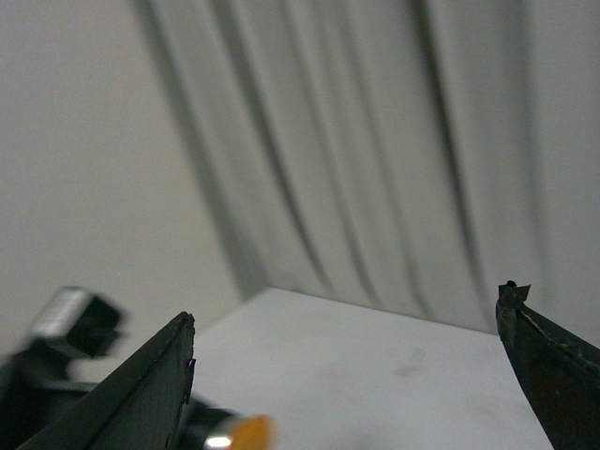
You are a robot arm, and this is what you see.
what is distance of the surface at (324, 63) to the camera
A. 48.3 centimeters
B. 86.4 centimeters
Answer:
A
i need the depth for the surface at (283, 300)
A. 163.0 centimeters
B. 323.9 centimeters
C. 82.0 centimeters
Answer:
C
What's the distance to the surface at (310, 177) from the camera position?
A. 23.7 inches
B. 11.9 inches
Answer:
A
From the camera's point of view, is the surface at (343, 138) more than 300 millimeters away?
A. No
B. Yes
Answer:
B
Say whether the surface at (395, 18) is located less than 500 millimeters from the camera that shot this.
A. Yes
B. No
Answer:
A
